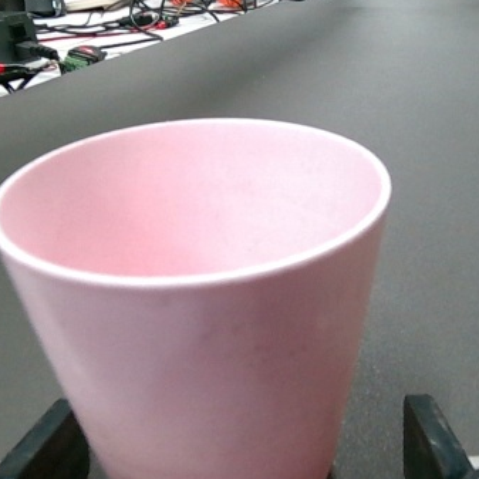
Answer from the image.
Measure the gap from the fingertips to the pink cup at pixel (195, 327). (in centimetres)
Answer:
roughly 10 centimetres
